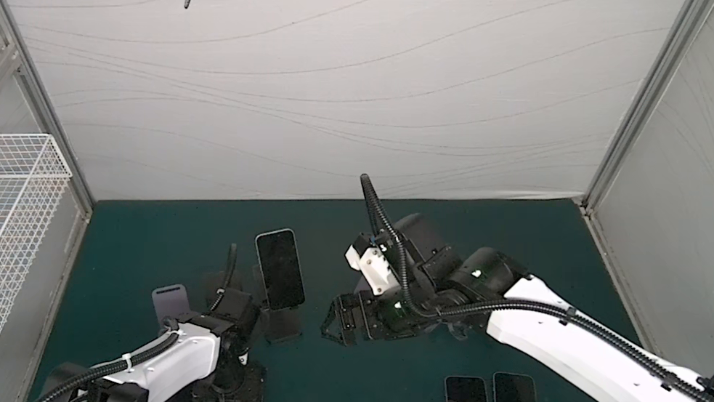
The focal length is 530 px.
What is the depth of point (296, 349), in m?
1.014
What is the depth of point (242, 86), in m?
1.043
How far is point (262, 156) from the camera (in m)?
1.156
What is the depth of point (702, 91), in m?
0.934
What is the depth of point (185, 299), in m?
0.955
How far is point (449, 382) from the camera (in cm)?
94.6
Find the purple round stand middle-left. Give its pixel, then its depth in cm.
(170, 302), 94.7 cm
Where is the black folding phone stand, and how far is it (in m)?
(221, 283), 0.957 m
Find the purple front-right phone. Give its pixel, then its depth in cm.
(468, 399), 92.2 cm
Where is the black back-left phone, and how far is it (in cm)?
(279, 254), 95.0 cm
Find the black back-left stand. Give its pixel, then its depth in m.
(279, 325), 1.022 m
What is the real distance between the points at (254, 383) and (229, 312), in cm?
14.0
